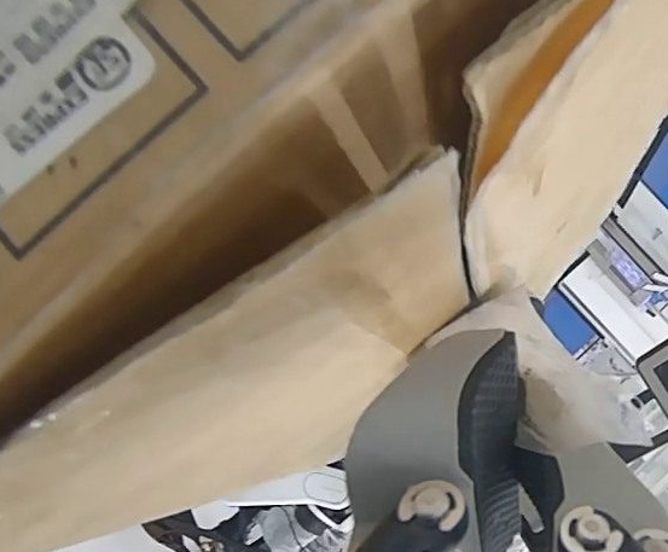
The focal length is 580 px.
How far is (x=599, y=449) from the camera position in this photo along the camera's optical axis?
10.0cm

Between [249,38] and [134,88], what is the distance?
0.017m

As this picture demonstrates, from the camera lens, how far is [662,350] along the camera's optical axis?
0.266 metres

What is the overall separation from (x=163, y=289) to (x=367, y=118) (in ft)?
0.130

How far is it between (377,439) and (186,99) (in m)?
0.060

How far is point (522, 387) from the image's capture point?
120 mm

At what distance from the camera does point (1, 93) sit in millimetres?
95

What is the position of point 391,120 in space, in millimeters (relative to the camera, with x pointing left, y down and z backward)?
(-9, -24, -96)

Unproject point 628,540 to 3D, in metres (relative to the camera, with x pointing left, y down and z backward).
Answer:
(-0.043, 0.039, -0.074)

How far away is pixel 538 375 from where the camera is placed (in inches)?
4.77

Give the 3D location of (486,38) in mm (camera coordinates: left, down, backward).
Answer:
(-23, -37, -94)

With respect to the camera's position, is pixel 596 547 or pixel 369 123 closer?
pixel 596 547

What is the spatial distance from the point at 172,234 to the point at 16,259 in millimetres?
20

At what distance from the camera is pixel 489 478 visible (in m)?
0.105

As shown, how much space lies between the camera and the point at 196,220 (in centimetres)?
9.0

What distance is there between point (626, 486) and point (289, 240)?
0.237ft

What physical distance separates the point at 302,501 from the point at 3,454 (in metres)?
2.066

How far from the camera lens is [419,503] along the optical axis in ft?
0.276

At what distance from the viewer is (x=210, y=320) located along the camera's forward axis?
101 mm
